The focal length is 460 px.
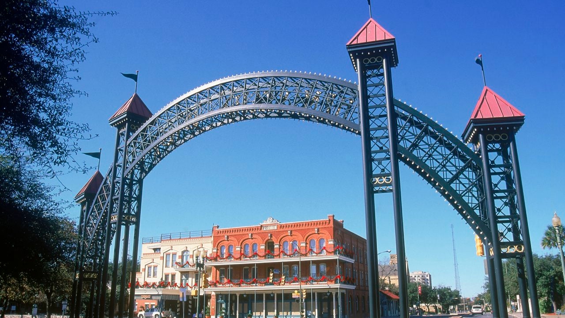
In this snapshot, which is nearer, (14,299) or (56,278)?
(56,278)

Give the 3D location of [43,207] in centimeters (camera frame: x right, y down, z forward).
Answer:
(-1104, 223, 2136)

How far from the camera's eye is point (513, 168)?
1842 cm

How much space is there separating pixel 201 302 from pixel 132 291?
29.0m

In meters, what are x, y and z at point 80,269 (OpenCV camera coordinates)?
(-12.92, 7.09, 29.72)

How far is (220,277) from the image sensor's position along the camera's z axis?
5197 centimetres

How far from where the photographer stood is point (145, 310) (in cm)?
5409

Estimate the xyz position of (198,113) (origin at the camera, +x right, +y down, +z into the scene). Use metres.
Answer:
(-4.54, -2.47, 25.03)

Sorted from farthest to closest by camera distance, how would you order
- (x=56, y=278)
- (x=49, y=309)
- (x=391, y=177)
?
(x=49, y=309)
(x=56, y=278)
(x=391, y=177)

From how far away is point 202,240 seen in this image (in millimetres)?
56938

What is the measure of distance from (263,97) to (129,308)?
1452cm

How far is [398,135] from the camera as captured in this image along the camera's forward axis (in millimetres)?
19469

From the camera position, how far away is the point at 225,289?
49000 mm

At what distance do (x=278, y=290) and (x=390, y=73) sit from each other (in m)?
33.4

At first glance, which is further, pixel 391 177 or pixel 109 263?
pixel 109 263

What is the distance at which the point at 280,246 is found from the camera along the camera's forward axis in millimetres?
50125

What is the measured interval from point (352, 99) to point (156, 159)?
1317 cm

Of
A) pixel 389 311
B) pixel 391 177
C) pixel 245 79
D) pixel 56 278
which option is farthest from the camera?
pixel 389 311

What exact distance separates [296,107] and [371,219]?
274 inches

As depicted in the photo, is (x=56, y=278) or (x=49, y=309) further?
(x=49, y=309)

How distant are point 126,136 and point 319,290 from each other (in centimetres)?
2591

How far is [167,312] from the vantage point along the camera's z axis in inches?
2047

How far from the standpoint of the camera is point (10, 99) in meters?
12.0
